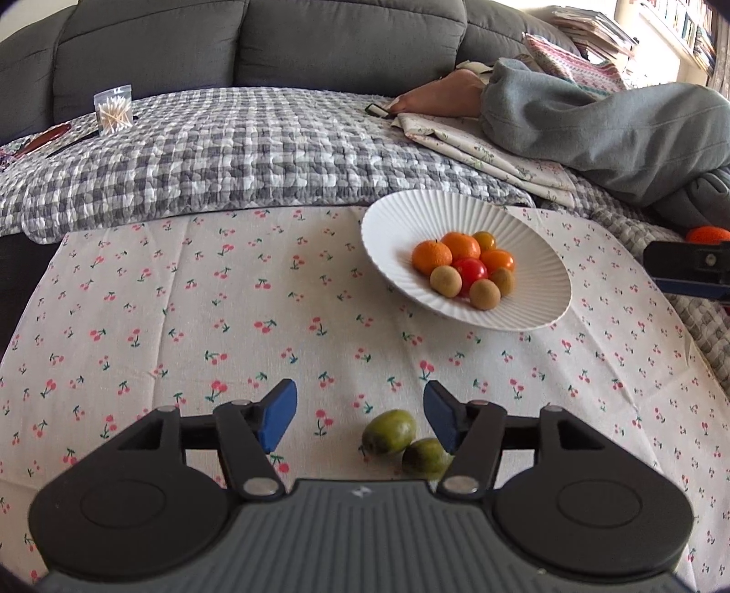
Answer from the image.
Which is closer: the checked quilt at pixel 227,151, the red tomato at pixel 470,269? red tomato
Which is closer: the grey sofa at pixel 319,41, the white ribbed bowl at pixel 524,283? white ribbed bowl
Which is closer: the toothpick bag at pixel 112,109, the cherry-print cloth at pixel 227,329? cherry-print cloth
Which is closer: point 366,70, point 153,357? point 153,357
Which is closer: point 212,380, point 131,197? point 212,380
